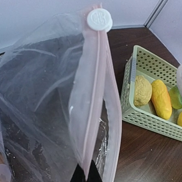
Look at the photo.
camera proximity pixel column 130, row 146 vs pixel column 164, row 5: Pixel column 130, row 146.
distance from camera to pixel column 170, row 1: 52.6 cm.
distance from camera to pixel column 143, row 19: 64.2 cm.
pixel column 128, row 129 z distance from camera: 32.5 cm.
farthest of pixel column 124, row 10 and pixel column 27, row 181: Pixel column 124, row 10.
